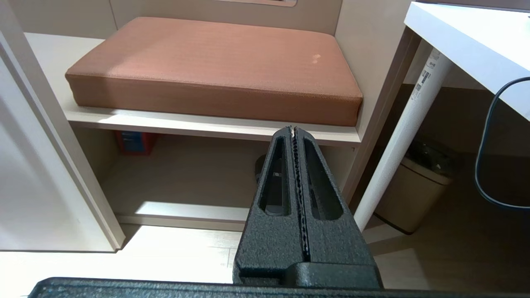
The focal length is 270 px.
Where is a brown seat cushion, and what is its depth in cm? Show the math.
Pixel: (215, 61)
Endpoints: (81, 58), (355, 80)
Span in pixels = √((355 − 81)² + (80 − 58)²) = 275 px
Real span ≈ 65.9 cm
Depth = focal length × real span / span in pixels = 270 × 65.9 / 275 = 64.7 cm
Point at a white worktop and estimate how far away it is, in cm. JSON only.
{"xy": [467, 46], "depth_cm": 29.7}
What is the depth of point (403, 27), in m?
0.46
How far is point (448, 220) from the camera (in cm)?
97.3
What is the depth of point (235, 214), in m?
0.86
